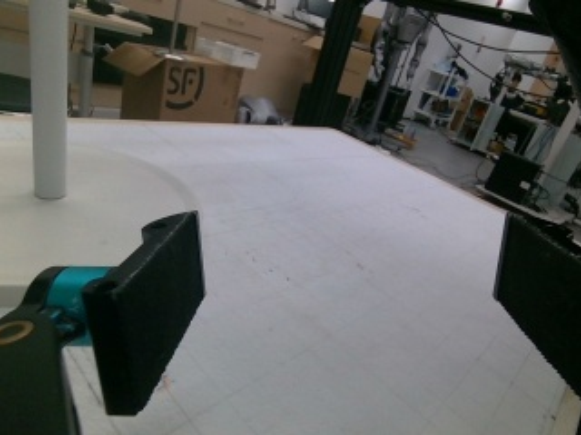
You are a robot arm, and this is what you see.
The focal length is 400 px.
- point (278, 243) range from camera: 32.8 cm.
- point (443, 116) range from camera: 455.0 cm.
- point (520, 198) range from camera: 285.6 cm.
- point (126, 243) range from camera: 25.6 cm.
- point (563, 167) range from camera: 297.0 cm.
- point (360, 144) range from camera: 73.1 cm.
